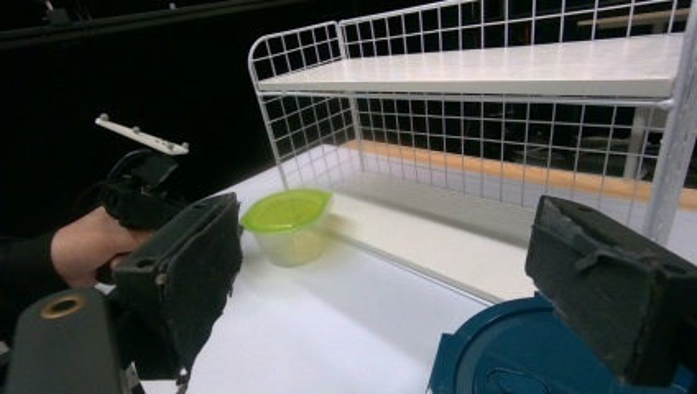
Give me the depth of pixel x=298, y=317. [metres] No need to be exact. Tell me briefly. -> The camera is separated from pixel x=298, y=317 by 0.35 metres.
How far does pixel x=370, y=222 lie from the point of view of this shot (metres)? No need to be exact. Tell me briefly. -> The scene depth at pixel x=370, y=222 is 0.46 metres.
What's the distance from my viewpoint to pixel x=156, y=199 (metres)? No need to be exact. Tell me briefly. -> The range from the camera to pixel x=156, y=199 is 0.35 metres.
